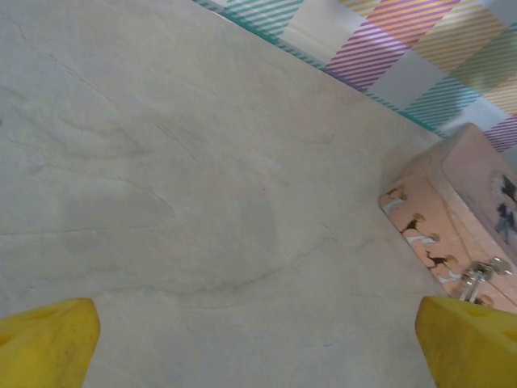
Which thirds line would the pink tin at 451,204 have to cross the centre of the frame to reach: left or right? left
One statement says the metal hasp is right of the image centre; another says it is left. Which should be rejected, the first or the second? the second
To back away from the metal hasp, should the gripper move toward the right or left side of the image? left
